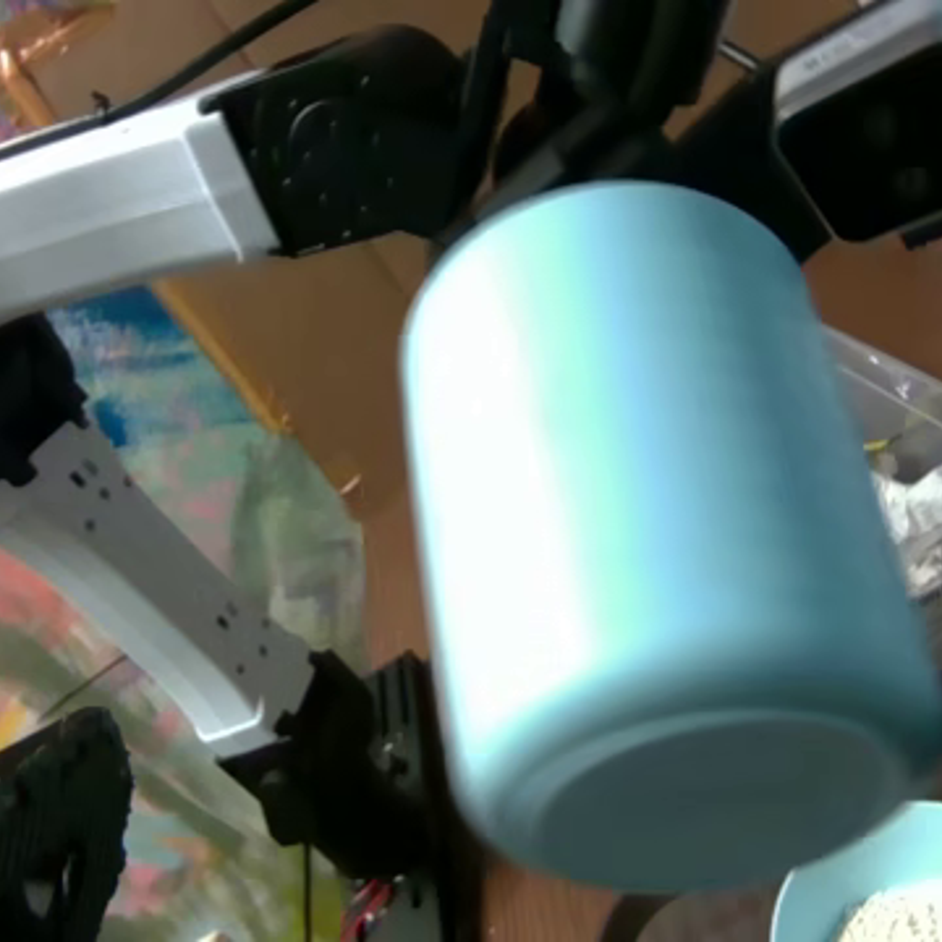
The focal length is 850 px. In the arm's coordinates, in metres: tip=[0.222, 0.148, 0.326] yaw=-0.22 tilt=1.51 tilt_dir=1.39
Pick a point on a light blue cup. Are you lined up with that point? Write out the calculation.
Light blue cup: pixel (689, 681)
Going straight down, the gripper lands at: (519, 778)
Gap right in the image ≈ 0.023 m
Gap up in the image ≈ -0.002 m
Image right, in the arm's axes = (cos(yaw), sin(yaw)) = (cos(-0.22), sin(-0.22)) = (0.976, -0.218)
Image up, in the arm's axes = (-sin(yaw), cos(yaw)) = (0.218, 0.976)
Move = gap right * image right + gap up * image up = 0.023 * (0.976, -0.218) + (-0.002) * (0.218, 0.976) = (0.022, -0.007) m
Target = tip + move = (0.222, 0.148) + (0.022, -0.007) = (0.244, 0.141) m
Distance to move = sqrt(0.022^2 + (-0.007)^2) = 0.023 m
Lined up (within 0.02 m)? 0.023 >= 0.02, so no
